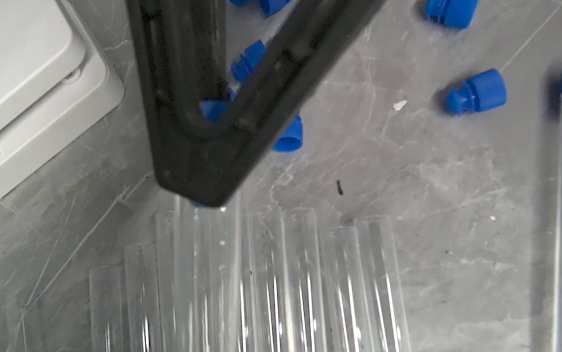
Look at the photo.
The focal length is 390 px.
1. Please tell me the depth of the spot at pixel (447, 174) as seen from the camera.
Looks like 19.2cm.
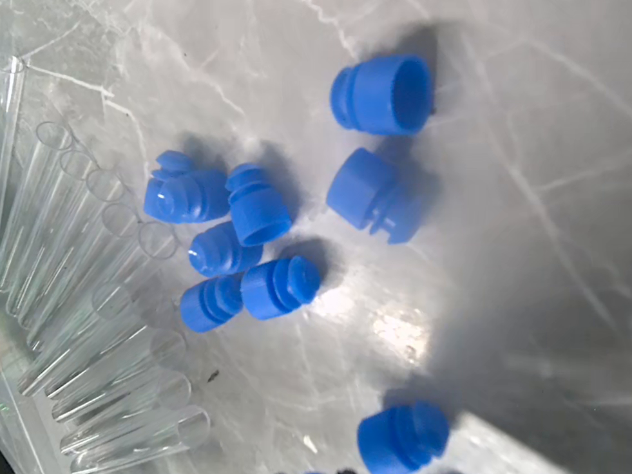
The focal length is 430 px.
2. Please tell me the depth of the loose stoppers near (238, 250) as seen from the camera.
Looks like 13.0cm.
